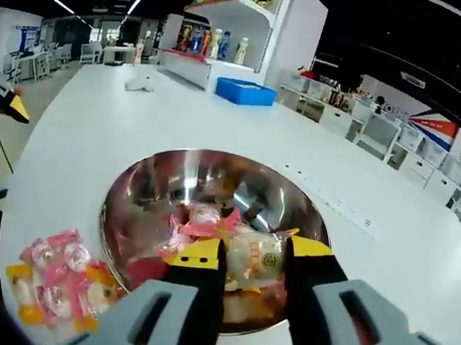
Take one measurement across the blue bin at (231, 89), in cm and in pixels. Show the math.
Actual span: about 31.1 cm
Opposite edges: (216, 88), (275, 98)
Span in pixels = sqrt((275 - 216)^2 + (98 - 88)^2) = 60 px
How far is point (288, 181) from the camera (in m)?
0.21
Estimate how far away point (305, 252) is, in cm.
8.4
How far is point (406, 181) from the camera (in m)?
0.61
